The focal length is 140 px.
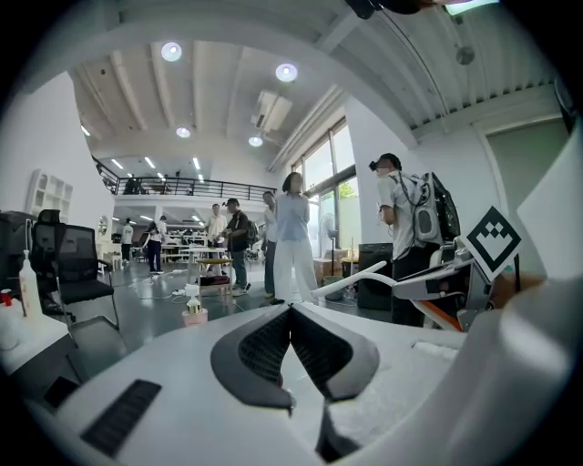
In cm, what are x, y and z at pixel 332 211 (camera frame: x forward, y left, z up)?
(387.1, -117.7, 64.1)

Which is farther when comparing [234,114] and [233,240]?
[234,114]

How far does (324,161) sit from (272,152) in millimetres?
2659

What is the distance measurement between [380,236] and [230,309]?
281.1 cm

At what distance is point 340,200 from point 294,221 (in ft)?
8.212

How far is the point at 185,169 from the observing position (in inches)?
165.58

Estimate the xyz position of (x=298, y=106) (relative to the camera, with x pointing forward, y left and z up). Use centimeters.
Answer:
(326.5, -18.3, 380.3)

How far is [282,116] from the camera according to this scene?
3598 millimetres

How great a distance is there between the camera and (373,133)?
95.81 inches

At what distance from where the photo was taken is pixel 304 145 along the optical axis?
14.447 ft

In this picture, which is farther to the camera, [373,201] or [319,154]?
[319,154]

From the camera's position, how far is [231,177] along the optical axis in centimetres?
512.5

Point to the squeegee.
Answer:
(360, 277)

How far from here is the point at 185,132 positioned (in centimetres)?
355.2

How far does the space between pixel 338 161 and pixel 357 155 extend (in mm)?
980

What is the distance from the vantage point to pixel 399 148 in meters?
2.004

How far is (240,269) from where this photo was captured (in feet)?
7.725

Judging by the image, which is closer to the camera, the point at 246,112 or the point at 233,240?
the point at 233,240
